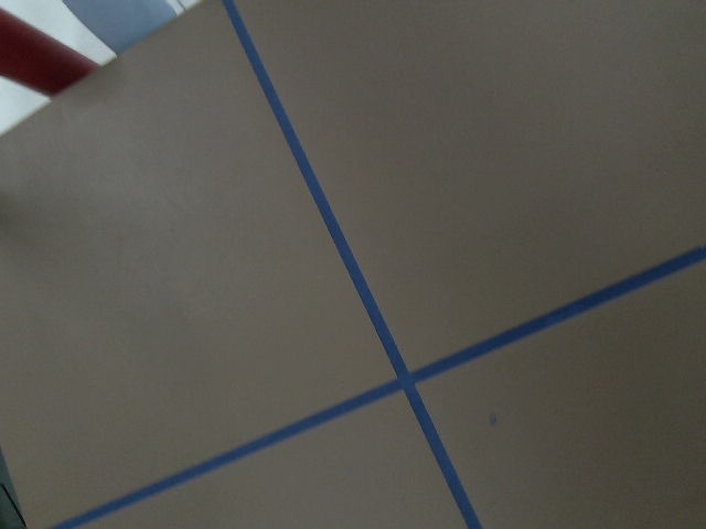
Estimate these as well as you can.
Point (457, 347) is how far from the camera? That's 0.398 metres.
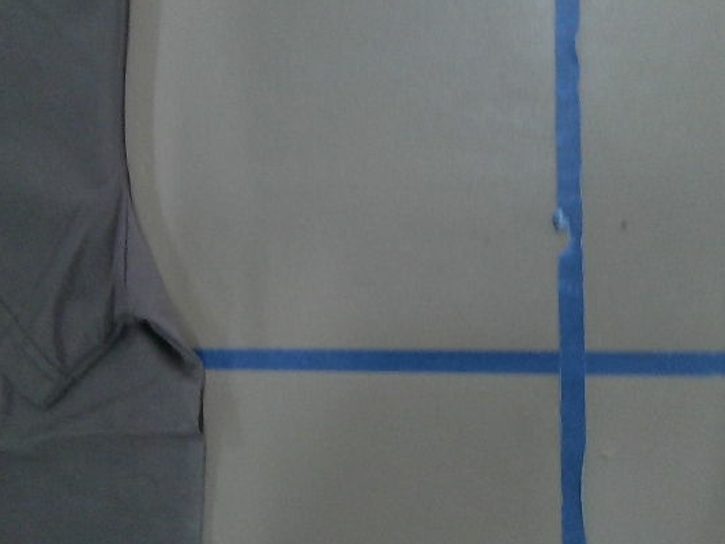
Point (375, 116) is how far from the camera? That's 0.279 metres.
